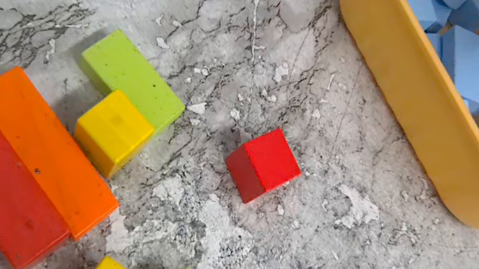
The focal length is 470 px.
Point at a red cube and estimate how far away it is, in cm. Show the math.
Position in the image: (260, 166)
Edges: (233, 178), (292, 152)
Span in the image = sqrt((292 - 233)^2 + (178 - 152)^2) = 64 px
Actual span ≈ 3.8 cm
Distance = focal length * actual span / span in the image = 470 * 3.8 / 64 = 27.9 cm
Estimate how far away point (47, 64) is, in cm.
26.5
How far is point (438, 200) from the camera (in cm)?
35.1
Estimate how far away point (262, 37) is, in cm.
33.0
